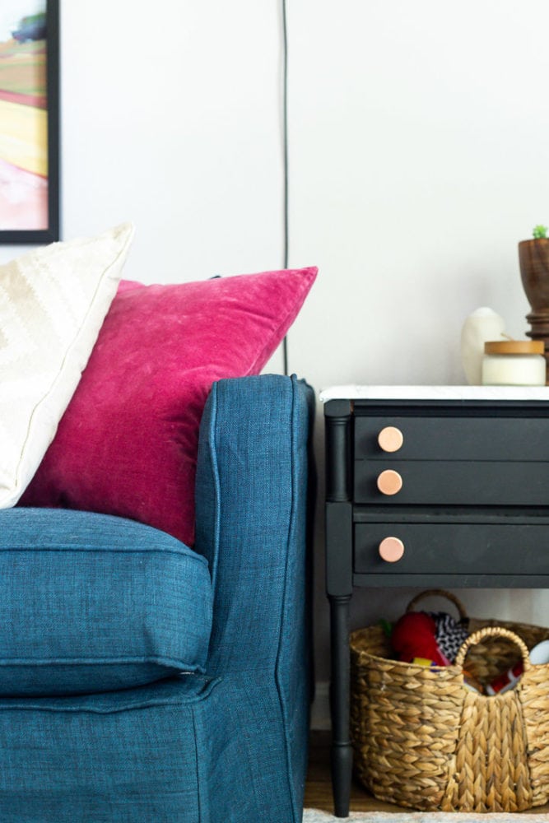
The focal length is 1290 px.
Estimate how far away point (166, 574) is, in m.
1.780
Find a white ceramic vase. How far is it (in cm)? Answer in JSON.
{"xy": [477, 339], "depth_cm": 244.2}
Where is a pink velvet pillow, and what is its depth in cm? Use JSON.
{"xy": [161, 394], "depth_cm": 200.5}
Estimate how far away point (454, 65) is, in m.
2.621
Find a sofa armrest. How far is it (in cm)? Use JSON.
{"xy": [257, 523], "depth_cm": 188.3}
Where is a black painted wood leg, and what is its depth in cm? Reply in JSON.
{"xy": [341, 705], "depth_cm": 218.0}
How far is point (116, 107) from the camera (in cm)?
272.9
